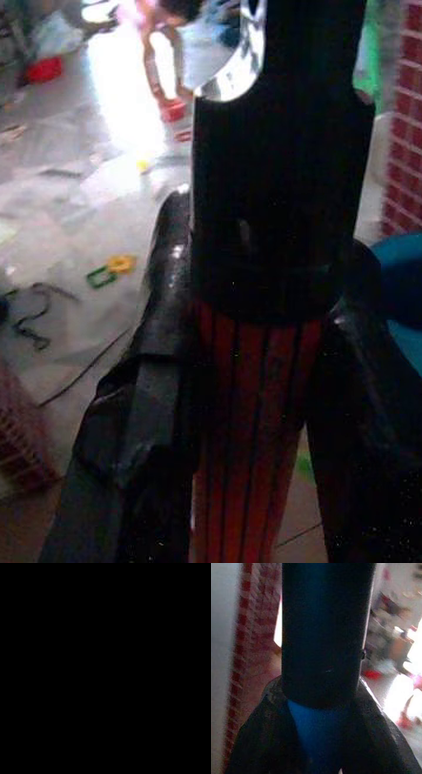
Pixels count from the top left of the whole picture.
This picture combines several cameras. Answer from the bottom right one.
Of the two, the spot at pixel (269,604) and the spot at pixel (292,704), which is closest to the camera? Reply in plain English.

Pretty sure it's the spot at pixel (292,704).

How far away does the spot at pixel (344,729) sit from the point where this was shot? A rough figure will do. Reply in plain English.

It's 7 cm away.

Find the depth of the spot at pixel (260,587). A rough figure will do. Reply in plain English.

Estimated at 60 cm.

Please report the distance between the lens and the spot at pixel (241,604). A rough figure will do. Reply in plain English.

61 cm or so.

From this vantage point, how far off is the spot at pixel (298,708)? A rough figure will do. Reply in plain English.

6 cm or so.

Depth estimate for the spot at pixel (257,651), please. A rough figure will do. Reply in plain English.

Close to 68 cm.

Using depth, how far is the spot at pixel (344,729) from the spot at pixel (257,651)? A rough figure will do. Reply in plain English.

It's about 65 cm.

